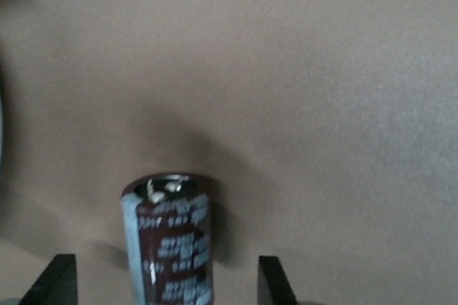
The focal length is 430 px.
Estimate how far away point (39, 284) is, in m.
0.132
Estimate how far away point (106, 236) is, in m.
0.166
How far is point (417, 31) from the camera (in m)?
0.139
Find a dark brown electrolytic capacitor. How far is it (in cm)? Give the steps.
Location: (171, 249)
Endpoints: (128, 253), (211, 251)
Apparent size = √((211 − 128)² + (253 − 251)²) = 83 px
Actual size ≈ 2.8 cm
Depth = focal length × actual size / apparent size = 430 × 2.8 / 83 = 14.5 cm
